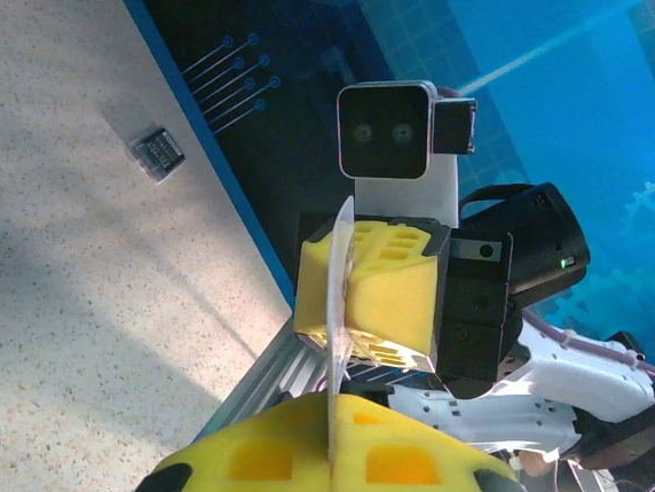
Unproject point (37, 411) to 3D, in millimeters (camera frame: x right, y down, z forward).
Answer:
(-193, 110, 290)

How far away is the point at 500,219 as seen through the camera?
26.6 centimetres

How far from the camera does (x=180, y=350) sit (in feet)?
1.446

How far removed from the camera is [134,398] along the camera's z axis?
1.196ft

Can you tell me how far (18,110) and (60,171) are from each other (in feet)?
0.198

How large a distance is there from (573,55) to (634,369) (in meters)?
0.447

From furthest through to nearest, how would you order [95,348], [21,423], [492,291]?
[95,348], [21,423], [492,291]

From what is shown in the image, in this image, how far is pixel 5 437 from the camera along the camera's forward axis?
0.877 ft

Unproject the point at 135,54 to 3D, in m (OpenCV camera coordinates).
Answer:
(-0.267, -0.266, 0.620)

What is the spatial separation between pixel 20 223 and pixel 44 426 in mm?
155

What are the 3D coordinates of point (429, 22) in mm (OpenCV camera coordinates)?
(150, -326, 655)

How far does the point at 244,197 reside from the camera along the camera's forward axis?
75.8 cm

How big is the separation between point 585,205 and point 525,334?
0.409 m

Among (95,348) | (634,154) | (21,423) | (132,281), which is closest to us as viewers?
(21,423)

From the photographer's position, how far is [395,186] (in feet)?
0.707

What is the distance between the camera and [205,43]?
0.732 m

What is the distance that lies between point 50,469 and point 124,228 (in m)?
0.231

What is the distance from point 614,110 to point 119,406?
714 mm

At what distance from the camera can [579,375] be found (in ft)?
1.202

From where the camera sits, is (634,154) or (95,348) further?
(634,154)

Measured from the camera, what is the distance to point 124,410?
1.152 ft

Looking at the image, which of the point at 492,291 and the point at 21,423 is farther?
the point at 21,423

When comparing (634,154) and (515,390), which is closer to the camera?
(515,390)
